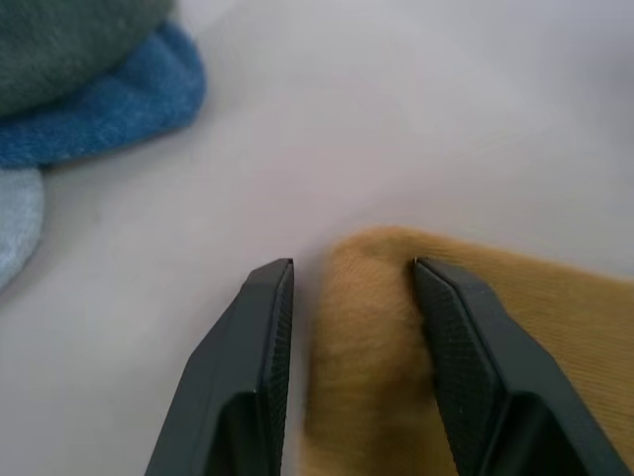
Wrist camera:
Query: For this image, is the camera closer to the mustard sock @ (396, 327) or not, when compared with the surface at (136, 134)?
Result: Yes
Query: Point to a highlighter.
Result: This photo doesn't show any highlighter.
